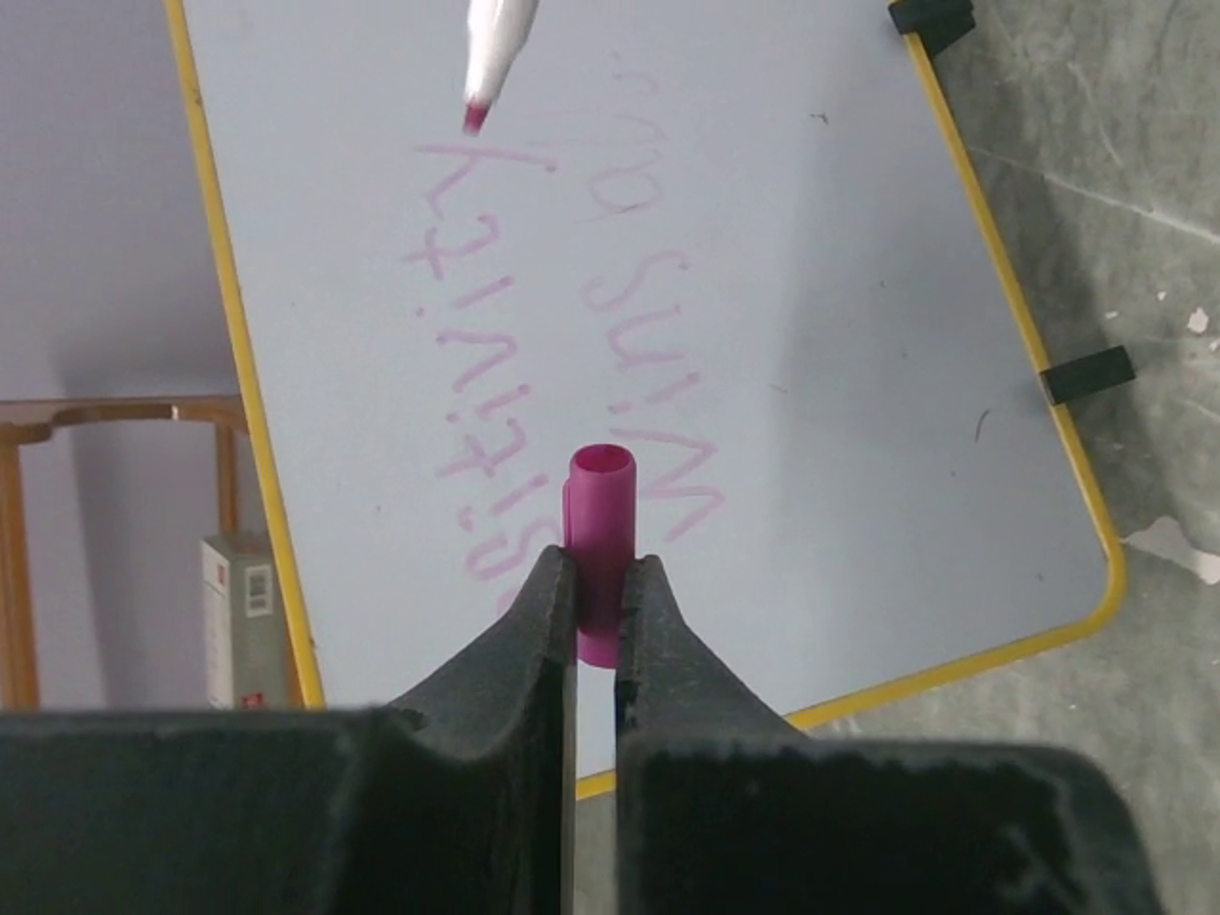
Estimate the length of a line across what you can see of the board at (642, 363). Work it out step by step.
True size: about 28.7 cm
Edges: (239, 363), (1045, 363)
Size in pixels = 1045 - 239 = 806 px
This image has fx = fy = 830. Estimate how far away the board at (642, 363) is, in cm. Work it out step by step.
Depth = focal length * true size / size in pixels = 830 * 28.7 / 806 = 29.6 cm
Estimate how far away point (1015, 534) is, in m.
0.288
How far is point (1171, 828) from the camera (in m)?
0.306
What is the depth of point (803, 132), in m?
0.313
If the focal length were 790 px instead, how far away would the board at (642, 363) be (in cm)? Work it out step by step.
Depth = focal length * true size / size in pixels = 790 * 28.7 / 806 = 28.1 cm
